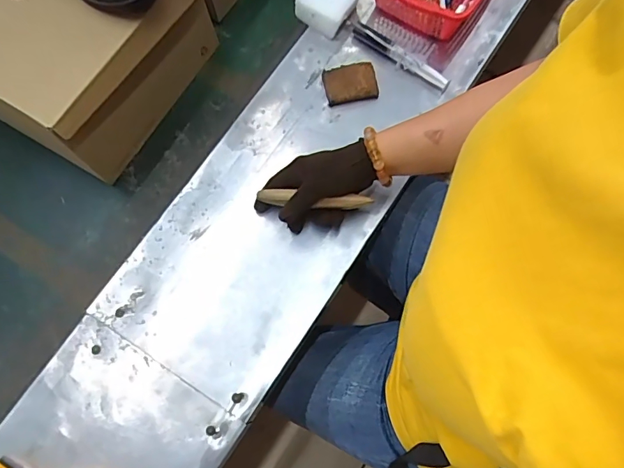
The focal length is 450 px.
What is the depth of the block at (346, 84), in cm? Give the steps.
Opposite edges: (323, 89), (376, 78)
True size ≈ 6.9 cm
Apparent size = sqrt((376 - 323)^2 + (89 - 78)^2) = 54 px
Depth = focal length * true size / apparent size = 450 * 6.9 / 54 = 57.5 cm
